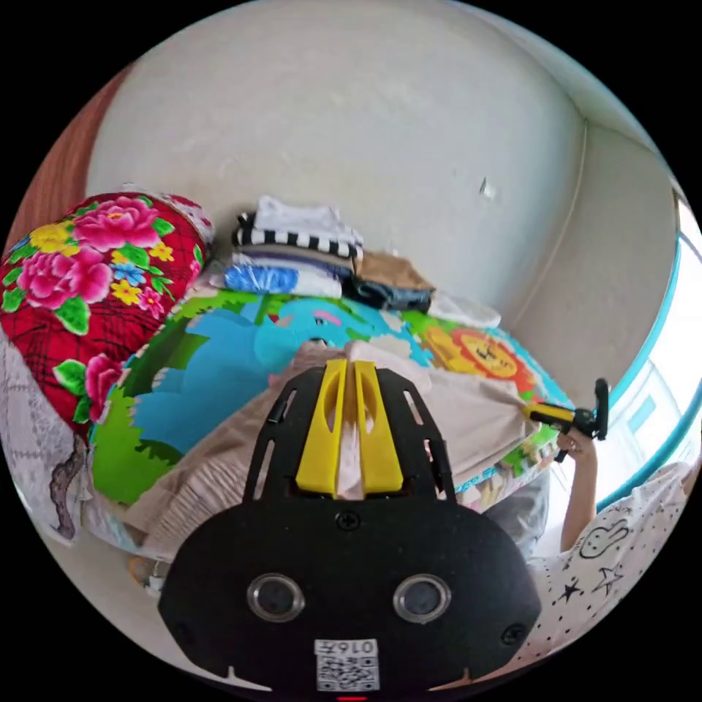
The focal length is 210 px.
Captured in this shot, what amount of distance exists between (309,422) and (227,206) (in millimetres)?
1133

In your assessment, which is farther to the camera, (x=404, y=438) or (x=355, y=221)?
(x=355, y=221)

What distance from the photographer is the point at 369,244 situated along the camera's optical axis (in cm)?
103.6

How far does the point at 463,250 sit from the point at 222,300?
1.405 meters

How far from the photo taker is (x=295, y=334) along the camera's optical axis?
54.6 centimetres

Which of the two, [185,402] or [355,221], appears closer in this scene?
[185,402]

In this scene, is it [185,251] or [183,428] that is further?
[185,251]

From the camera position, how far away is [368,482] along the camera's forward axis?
61mm

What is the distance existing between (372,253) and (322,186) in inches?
16.63

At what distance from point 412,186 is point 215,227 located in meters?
1.029

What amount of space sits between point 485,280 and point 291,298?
1472 millimetres

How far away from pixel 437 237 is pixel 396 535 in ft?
4.545

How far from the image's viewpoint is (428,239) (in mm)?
1073

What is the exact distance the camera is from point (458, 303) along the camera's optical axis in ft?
3.761

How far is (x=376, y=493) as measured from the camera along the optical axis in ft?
0.195

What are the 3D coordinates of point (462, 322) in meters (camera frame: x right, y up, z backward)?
(0.570, 0.185, -0.985)

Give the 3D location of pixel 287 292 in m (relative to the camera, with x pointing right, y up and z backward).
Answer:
(-0.239, 0.236, -0.694)

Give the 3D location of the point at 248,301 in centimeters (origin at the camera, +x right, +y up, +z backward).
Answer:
(-34.8, 18.6, -61.4)

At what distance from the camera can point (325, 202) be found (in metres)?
0.833

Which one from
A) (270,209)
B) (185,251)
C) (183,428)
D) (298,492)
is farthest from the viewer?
(270,209)

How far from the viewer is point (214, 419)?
0.294 metres

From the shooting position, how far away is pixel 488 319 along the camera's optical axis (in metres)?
1.042

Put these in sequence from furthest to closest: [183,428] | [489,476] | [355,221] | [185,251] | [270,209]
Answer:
[355,221] > [270,209] > [185,251] > [489,476] > [183,428]
